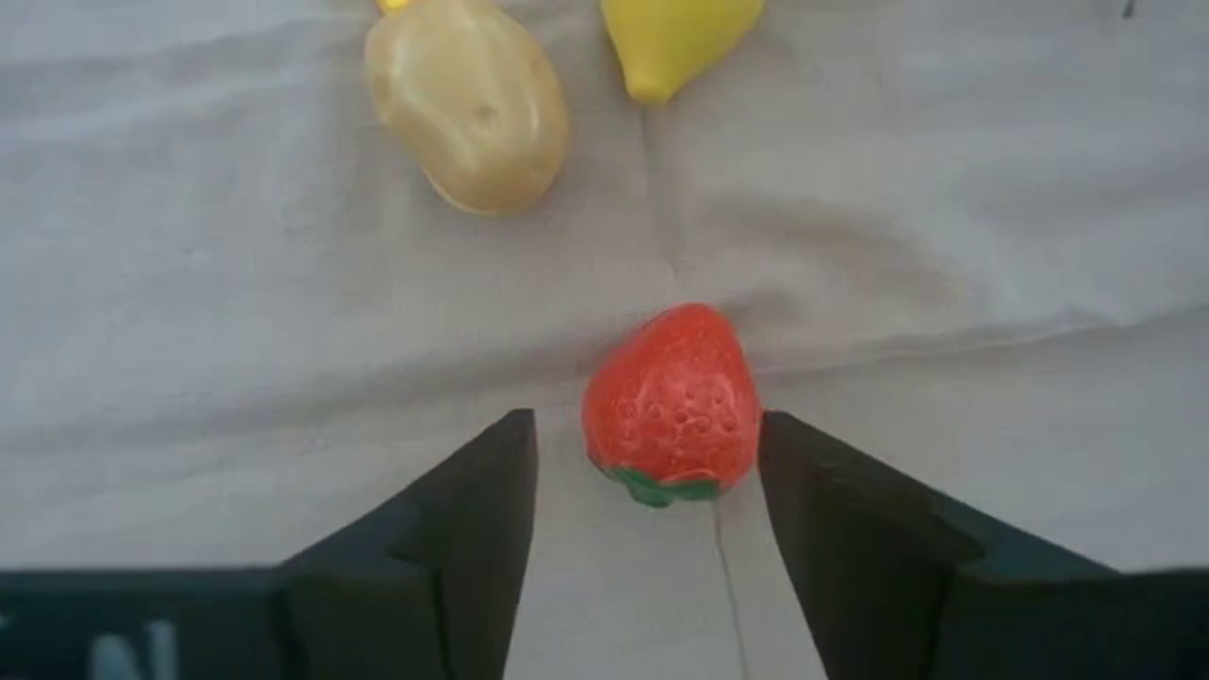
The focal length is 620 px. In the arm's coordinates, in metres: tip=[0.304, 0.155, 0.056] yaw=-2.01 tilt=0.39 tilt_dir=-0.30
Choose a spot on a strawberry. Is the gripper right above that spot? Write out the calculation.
Strawberry: at (675, 405)
Going straight down, the gripper lands at: (655, 424)
Error right in the picture ≈ 0.005 m
Error up in the picture ≈ 0.004 m
Picture right, in the arm's axes = (cos(yaw), sin(yaw)) = (cos(-2.01), sin(-2.01)) = (-0.425, -0.905)
Picture up, in the arm's axes = (-sin(yaw), cos(yaw)) = (0.905, -0.425)
Move = error right · picture right + error up · picture up = 0.005 · (-0.425, -0.905) + 0.004 · (0.905, -0.425) = (0.001, -0.006) m
New position = tip + move = (0.304, 0.155) + (0.001, -0.006) = (0.305, 0.149) m
Distance to move = √(0.001² + (-0.006)²) = 0.006 m
Lined up (within 0.02 m)? 0.006 < 0.02, so yes
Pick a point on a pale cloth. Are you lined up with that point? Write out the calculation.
Pale cloth: at (229, 322)
Going straight down, the gripper lands at: (655, 424)
Error right in the picture ≈ -0.123 m
Error up in the picture ≈ 0.025 m
Picture right, in the arm's axes = (cos(yaw), sin(yaw)) = (cos(-2.01), sin(-2.01)) = (-0.425, -0.905)
Picture up, in the arm's axes = (-sin(yaw), cos(yaw)) = (0.905, -0.425)
Move = error right · picture right + error up · picture up = -0.123 · (-0.425, -0.905) + 0.025 · (0.905, -0.425) = (0.075, 0.101) m
New position = tip + move = (0.304, 0.155) + (0.075, 0.101) = (0.379, 0.256) m
Distance to move = √(0.075² + 0.101²) = 0.126 m
Lined up (within 0.02 m)? 0.126 ≥ 0.02, so no
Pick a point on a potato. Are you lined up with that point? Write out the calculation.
Potato: at (467, 102)
Going straight down, the gripper lands at: (655, 424)
Error right in the picture ≈ -0.044 m
Error up in the picture ≈ 0.075 m
Picture right, in the arm's axes = (cos(yaw), sin(yaw)) = (cos(-2.01), sin(-2.01)) = (-0.425, -0.905)
Picture up, in the arm's axes = (-sin(yaw), cos(yaw)) = (0.905, -0.425)
Move = error right · picture right + error up · picture up = -0.044 · (-0.425, -0.905) + 0.075 · (0.905, -0.425) = (0.087, 0.008) m
New position = tip + move = (0.304, 0.155) + (0.087, 0.008) = (0.391, 0.163) m
Distance to move = √(0.087² + 0.008²) = 0.087 m
Lined up (within 0.02 m)? 0.087 ≥ 0.02, so no
